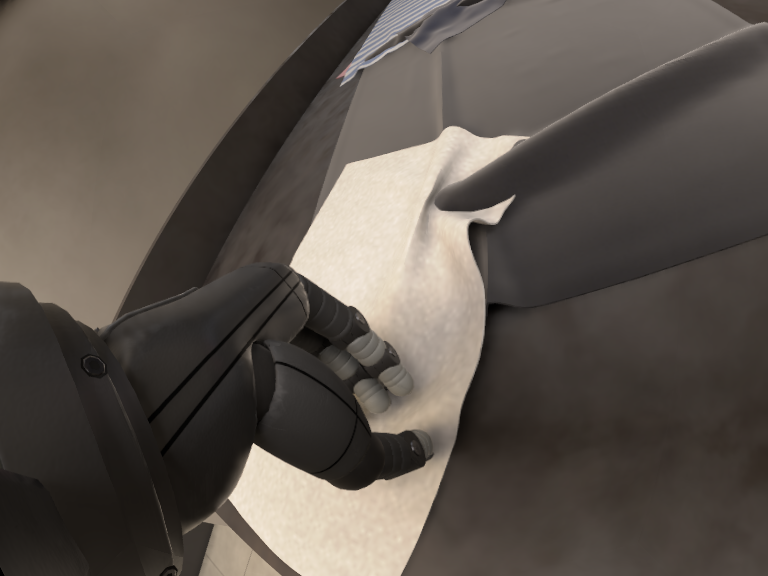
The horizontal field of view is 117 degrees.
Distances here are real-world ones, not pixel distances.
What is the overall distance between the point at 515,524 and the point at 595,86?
0.23 metres

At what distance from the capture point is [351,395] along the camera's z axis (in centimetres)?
8.9

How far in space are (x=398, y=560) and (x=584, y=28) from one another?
0.36 metres

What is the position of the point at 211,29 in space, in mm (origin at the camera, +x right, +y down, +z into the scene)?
(-418, -626, 693)

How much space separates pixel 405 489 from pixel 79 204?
2.349ft

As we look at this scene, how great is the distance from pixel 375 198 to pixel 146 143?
2.048 feet

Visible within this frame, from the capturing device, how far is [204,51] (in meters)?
0.69

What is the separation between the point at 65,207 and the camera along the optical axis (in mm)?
494

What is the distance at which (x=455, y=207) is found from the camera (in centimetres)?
19.4

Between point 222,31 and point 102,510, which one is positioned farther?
point 222,31

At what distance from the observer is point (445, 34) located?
14.23 inches

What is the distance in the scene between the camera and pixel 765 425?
0.217ft

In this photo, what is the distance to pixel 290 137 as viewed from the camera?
0.52 metres

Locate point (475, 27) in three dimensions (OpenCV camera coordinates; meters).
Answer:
(0.100, -0.283, 0.332)

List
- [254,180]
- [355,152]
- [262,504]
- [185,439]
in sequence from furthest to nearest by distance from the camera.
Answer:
1. [254,180]
2. [355,152]
3. [262,504]
4. [185,439]

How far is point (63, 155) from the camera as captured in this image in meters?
0.48

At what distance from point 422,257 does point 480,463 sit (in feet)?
0.35

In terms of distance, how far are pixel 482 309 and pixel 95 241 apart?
0.69m

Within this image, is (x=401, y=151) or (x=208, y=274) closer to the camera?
(x=401, y=151)

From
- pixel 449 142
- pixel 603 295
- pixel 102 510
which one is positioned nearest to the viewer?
pixel 102 510

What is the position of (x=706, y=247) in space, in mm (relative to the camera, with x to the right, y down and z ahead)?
(121, -15, 104)

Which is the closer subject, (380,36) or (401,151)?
(401,151)

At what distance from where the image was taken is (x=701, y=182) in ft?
0.38
